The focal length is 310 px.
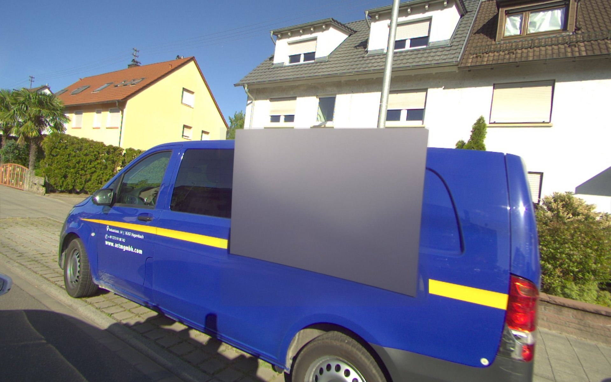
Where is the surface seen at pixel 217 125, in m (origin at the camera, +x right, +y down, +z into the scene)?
(-7.88, -6.22, 27.58)

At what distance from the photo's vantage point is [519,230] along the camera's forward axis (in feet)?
4.99

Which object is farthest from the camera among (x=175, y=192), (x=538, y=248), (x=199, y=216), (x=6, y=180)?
(x=6, y=180)

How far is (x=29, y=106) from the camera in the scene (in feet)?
57.6

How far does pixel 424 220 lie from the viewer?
5.72 ft

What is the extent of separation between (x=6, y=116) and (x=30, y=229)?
14842 millimetres

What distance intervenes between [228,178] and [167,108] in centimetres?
2399

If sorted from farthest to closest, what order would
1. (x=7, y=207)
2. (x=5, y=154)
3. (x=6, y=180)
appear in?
(x=5, y=154) → (x=6, y=180) → (x=7, y=207)

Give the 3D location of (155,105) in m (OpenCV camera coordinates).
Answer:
(-10.90, -6.50, 22.65)

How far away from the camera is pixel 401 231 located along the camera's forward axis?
1790mm

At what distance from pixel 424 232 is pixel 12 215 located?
35.4 feet

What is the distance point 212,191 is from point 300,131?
38.1ft

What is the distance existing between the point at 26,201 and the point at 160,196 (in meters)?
12.2

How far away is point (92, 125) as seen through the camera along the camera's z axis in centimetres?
2374

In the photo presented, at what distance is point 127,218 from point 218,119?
26.1m

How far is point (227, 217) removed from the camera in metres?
2.42

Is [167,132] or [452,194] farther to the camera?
[167,132]

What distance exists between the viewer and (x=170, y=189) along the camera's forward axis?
9.45 feet

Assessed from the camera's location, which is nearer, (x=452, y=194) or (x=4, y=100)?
(x=452, y=194)

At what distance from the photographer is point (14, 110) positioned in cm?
1697

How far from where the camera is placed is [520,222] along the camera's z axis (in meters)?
1.55

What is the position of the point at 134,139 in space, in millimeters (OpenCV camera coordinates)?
(-11902, -3974, 21620)

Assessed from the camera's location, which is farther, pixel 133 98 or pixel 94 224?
pixel 133 98
